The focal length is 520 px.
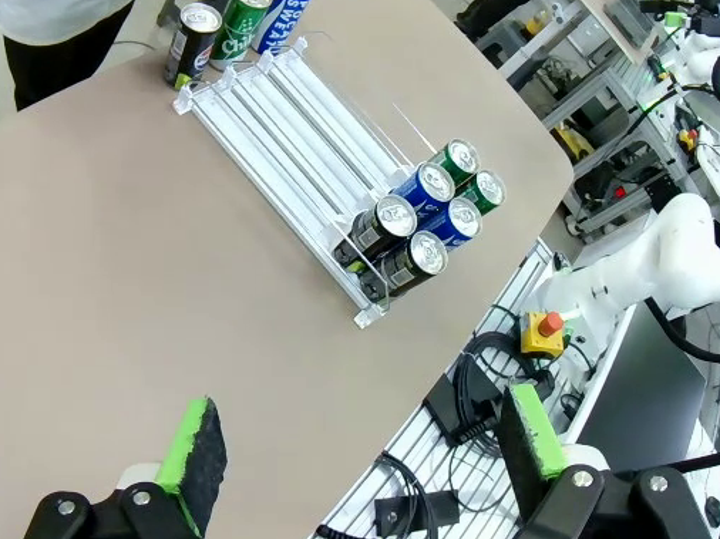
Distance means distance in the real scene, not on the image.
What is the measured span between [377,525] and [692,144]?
2049 mm

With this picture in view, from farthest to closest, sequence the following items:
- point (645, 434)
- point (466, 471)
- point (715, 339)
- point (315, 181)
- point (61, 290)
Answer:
1. point (715, 339)
2. point (645, 434)
3. point (466, 471)
4. point (315, 181)
5. point (61, 290)

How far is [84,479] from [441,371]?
1.517 feet

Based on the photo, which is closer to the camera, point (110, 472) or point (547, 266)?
point (110, 472)

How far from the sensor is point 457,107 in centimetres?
92.3

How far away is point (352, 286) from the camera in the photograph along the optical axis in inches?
25.48

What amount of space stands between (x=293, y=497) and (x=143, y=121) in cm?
48.3

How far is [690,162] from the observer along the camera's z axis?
189.4 centimetres

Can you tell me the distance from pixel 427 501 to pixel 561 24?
6.139 feet

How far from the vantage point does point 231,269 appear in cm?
58.1

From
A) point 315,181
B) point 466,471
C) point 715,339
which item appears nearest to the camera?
point 315,181

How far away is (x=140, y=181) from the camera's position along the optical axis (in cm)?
55.9

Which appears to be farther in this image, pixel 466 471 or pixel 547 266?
pixel 547 266

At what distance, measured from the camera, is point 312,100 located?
73.3 centimetres

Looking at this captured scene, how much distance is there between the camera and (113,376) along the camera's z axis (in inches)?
18.63

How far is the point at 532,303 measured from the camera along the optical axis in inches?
41.22

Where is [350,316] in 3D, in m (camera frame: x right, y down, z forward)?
(-0.011, 0.059, 0.642)

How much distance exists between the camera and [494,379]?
919mm

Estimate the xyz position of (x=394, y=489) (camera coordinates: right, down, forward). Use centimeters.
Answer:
(5.7, 33.8, 74.3)

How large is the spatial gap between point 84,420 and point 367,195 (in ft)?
1.529

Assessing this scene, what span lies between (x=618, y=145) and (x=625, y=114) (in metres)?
0.398

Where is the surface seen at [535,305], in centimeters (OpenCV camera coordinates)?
(37.2, 7.6, 104.8)

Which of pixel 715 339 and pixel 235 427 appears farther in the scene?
pixel 715 339
